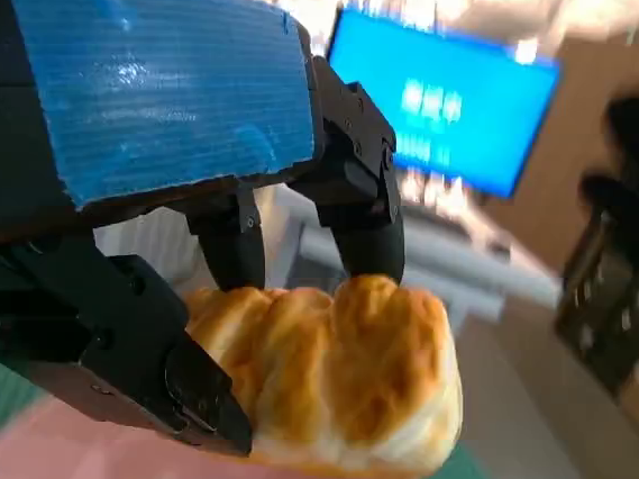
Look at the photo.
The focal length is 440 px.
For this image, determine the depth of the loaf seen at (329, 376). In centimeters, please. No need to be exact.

12 cm.

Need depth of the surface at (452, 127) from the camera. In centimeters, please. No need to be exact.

118 cm.

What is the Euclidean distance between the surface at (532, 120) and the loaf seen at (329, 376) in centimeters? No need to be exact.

124 cm.

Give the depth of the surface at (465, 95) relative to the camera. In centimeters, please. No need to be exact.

116 cm.

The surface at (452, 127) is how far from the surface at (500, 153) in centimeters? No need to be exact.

15 cm.

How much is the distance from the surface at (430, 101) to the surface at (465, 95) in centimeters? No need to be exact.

9 cm.

